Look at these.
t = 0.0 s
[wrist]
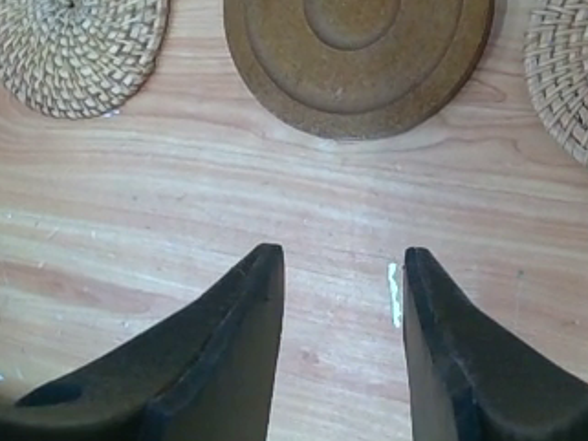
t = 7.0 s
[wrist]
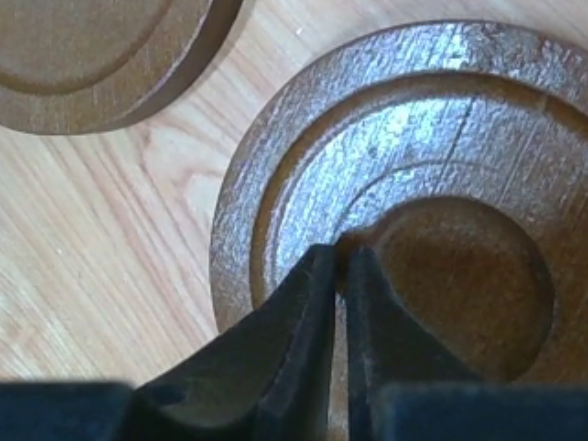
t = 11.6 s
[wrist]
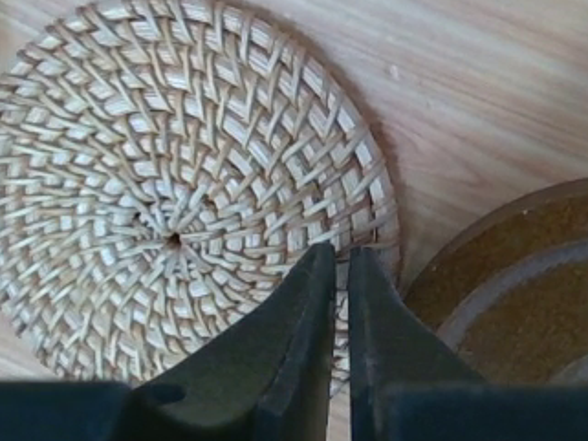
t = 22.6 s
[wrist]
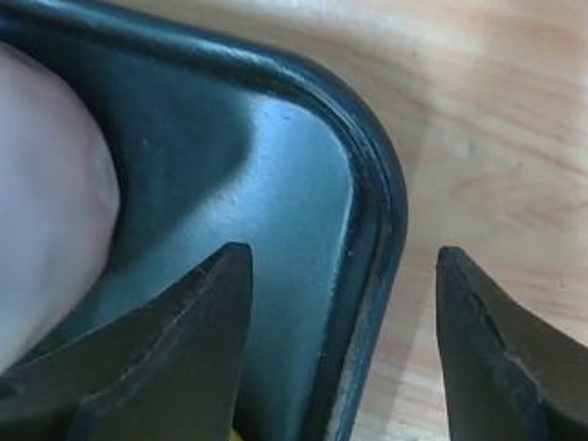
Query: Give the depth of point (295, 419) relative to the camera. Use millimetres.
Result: It's about 212mm away.
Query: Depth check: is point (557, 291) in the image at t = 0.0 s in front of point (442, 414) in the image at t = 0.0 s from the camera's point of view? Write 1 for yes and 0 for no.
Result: 0
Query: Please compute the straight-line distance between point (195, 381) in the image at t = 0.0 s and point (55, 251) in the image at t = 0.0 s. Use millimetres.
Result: It's about 295mm.
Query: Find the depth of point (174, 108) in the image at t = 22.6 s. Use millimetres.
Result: 188mm.
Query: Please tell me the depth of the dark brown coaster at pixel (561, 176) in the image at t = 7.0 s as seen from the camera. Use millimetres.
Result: Estimated at 127mm.
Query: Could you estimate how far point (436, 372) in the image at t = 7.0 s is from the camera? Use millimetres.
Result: Depth: 82mm.
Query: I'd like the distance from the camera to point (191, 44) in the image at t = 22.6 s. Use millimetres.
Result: It's about 155mm away.
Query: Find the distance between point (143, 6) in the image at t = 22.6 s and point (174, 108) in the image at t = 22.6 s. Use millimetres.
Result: Roughly 27mm.
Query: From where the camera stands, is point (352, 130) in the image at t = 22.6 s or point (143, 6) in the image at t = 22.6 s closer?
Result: Point (352, 130) in the image at t = 22.6 s is nearer the lens.
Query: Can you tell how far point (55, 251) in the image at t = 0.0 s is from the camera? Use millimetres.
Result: It's about 358mm away.
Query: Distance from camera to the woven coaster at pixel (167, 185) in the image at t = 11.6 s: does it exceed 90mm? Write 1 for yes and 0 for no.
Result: 1
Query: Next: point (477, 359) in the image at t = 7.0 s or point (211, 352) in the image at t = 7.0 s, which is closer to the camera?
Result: Point (211, 352) in the image at t = 7.0 s.
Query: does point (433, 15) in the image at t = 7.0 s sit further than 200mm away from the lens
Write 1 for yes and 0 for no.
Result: 0
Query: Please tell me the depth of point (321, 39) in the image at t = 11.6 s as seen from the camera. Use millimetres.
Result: The camera is 147mm from point (321, 39) in the image at t = 11.6 s.
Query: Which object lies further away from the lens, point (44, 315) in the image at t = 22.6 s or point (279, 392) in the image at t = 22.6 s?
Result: Point (279, 392) in the image at t = 22.6 s is deeper.
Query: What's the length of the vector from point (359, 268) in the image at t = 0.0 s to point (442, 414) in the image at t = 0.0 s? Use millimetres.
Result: I get 210mm.
